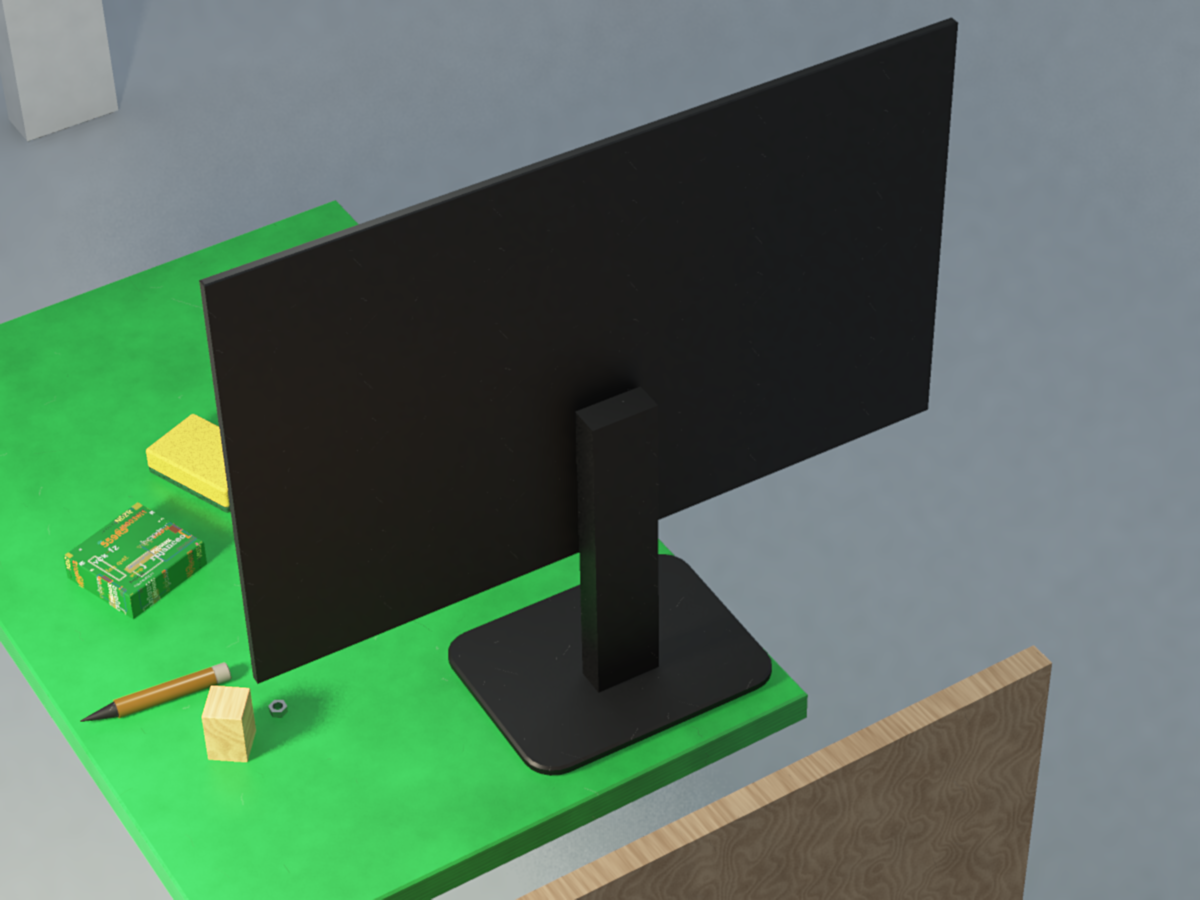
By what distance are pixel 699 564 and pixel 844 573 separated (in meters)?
0.164

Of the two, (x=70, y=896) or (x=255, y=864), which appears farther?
(x=70, y=896)

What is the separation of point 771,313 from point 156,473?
2.009ft

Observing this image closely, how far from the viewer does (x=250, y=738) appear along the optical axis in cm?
221.4

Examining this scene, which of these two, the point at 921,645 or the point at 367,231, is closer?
the point at 367,231

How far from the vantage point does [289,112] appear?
12.945 ft

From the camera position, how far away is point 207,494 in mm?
2424

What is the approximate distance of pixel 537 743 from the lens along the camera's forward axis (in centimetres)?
220.5

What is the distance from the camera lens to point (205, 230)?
12.288ft

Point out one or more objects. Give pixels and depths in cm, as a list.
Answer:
- marker (163,693): 224.8 cm
- box (135,560): 234.3 cm

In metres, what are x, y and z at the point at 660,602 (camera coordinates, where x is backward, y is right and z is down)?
(-2.320, 0.049, 0.123)

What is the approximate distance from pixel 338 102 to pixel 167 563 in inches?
67.73

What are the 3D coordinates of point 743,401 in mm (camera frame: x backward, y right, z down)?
(-2175, 108, -37)

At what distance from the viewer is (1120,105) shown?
12.884 feet

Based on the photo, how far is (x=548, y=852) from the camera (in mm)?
2938

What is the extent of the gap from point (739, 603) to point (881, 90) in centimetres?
122.8

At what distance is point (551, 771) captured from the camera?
86.13 inches

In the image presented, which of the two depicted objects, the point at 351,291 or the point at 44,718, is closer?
the point at 351,291
